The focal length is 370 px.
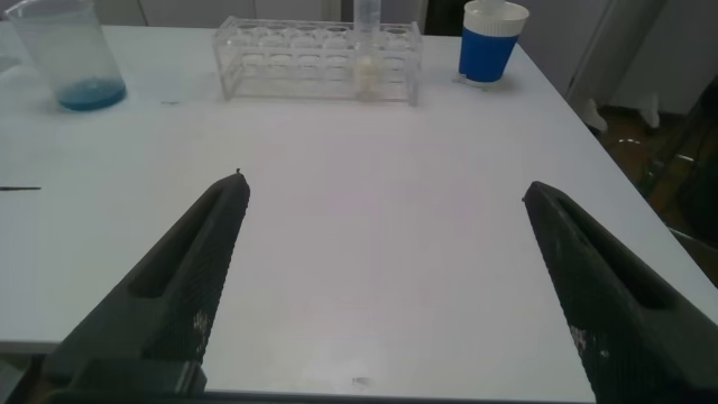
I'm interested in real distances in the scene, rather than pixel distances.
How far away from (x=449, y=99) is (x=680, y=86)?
1.868m

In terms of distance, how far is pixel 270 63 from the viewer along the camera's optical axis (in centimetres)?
44.2

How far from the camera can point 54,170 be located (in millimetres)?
344

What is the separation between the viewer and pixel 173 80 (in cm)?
48.1

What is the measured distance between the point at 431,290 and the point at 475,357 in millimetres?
52

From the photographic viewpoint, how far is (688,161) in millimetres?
1379

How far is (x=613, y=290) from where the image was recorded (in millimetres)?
78

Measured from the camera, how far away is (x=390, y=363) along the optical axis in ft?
0.736

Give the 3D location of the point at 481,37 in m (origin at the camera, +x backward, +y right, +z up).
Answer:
(-0.446, 0.155, 0.207)

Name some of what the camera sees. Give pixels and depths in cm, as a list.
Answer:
- white tube (367,73): 42.9 cm

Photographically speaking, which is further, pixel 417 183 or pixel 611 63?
pixel 611 63

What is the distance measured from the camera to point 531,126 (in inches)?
16.51

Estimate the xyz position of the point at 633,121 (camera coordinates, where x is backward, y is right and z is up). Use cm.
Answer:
(-172.7, 132.7, 40.3)

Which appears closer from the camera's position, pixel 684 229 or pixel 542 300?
pixel 542 300

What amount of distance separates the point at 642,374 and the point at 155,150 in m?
0.406

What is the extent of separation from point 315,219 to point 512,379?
0.595ft

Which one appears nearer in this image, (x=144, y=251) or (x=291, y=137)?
(x=144, y=251)

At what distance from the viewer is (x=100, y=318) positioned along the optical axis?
0.228 feet
